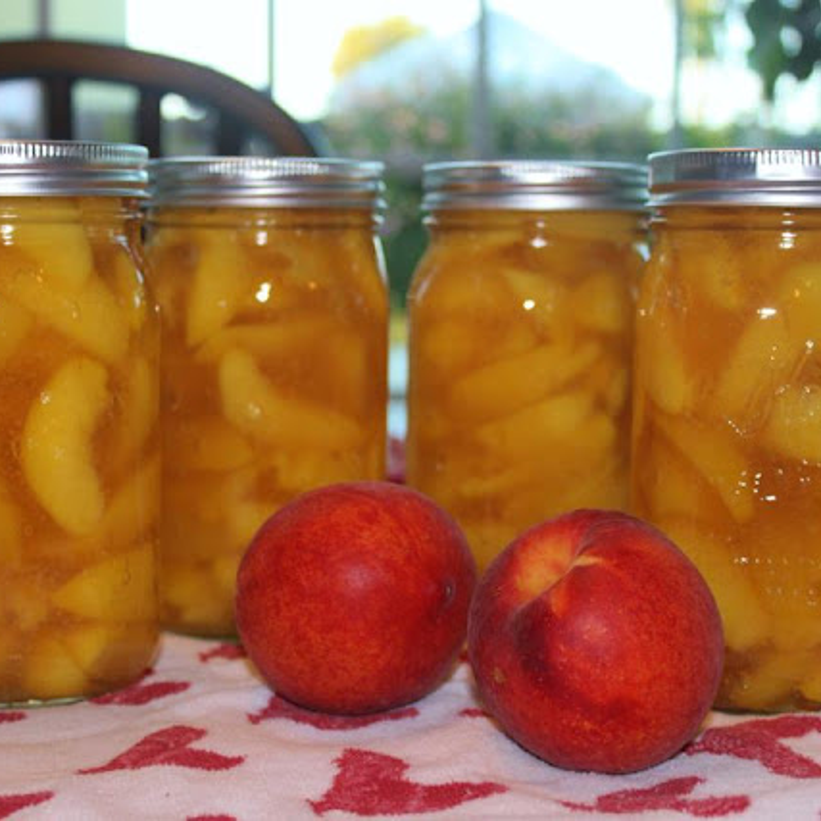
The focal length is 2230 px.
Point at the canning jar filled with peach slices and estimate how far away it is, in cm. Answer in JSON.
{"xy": [6, 422], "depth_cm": 69.0}
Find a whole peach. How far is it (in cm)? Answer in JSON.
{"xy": [597, 643], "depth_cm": 64.0}
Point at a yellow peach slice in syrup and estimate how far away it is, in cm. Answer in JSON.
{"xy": [68, 445], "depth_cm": 69.9}
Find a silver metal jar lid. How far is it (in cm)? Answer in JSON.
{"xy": [795, 179], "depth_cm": 69.0}
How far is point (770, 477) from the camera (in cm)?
69.8
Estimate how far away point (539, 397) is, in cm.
77.9
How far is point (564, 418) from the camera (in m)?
0.78
